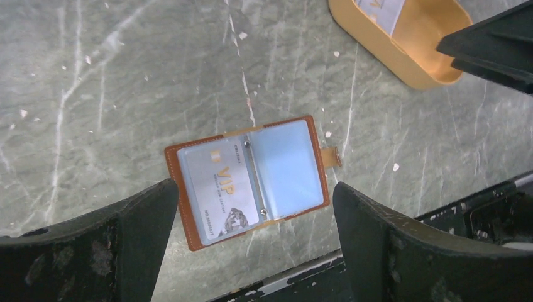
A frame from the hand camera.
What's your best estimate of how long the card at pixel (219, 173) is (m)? 0.090 meters
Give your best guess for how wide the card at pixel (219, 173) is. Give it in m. 0.055 meters
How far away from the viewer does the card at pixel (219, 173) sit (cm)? 26.0 centimeters
